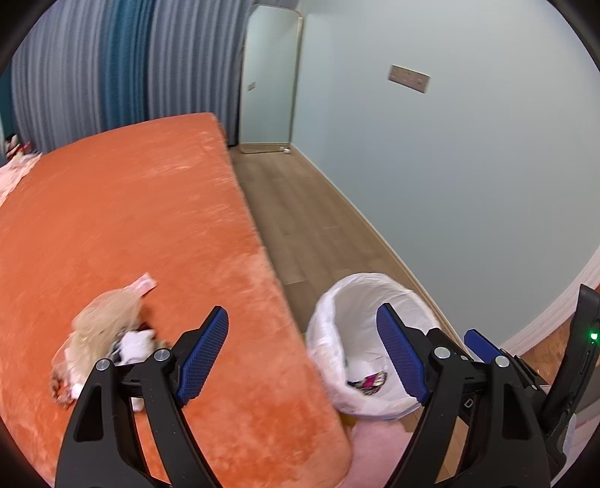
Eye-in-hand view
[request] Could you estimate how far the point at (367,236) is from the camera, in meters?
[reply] 1.325
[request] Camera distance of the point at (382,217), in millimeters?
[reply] 1221
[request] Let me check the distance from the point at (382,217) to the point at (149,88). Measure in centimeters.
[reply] 194.9
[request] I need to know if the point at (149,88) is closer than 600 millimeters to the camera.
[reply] no
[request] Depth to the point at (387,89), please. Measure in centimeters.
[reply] 94.2
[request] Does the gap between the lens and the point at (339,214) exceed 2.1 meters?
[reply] no
